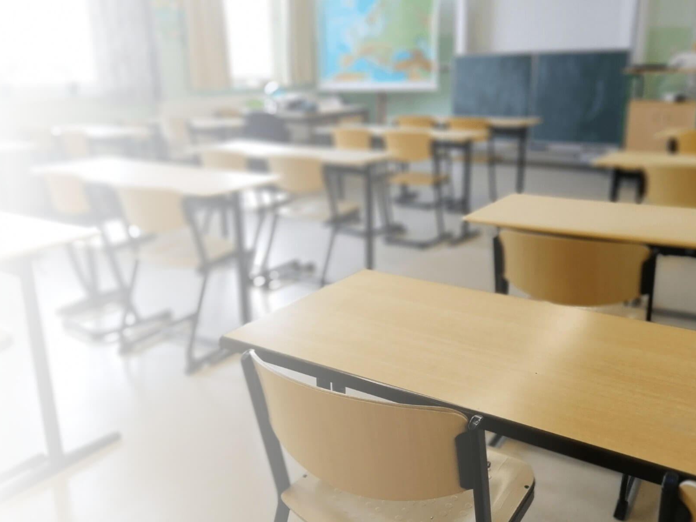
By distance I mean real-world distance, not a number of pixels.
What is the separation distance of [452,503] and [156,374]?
1.72m

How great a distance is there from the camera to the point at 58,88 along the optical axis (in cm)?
559

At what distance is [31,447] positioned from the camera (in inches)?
81.6

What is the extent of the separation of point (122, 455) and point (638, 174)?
8.90 feet

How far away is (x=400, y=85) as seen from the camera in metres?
7.70

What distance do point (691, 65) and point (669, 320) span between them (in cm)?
395

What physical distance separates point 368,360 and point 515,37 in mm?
7037

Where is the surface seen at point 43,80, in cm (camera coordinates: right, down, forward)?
(-269, -160, 550)

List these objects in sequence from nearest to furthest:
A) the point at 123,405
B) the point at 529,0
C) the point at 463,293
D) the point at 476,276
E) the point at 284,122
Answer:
the point at 463,293 < the point at 123,405 < the point at 476,276 < the point at 284,122 < the point at 529,0

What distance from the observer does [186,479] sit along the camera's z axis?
1.87 m

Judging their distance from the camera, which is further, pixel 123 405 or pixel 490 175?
pixel 490 175

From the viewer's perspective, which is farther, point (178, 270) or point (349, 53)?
point (349, 53)

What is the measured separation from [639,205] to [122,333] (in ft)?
7.03

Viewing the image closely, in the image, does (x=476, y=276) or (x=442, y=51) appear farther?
(x=442, y=51)

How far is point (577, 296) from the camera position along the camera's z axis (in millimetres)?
1725

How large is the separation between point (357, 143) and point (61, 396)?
291cm

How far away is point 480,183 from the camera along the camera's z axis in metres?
6.41

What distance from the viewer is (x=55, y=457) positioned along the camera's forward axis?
1951mm

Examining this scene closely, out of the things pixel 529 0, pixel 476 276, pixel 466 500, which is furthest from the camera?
pixel 529 0

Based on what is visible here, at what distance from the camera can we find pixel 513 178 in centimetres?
665

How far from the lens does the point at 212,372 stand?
252cm

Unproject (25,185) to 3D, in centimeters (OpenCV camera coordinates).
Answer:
(-271, -63, 522)

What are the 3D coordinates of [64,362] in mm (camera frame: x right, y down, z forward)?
(-1209, 431, 2650)
